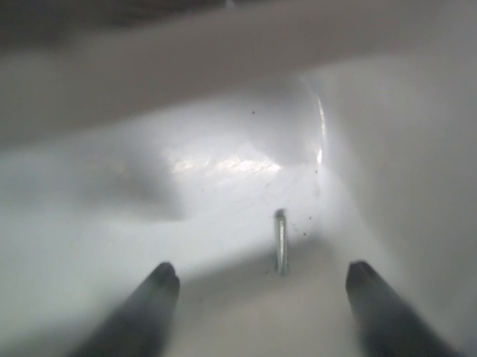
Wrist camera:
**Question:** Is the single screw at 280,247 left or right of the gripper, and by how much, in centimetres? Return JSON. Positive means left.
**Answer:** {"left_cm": -1.5}

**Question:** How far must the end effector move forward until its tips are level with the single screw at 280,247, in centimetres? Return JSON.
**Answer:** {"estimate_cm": 3.5}

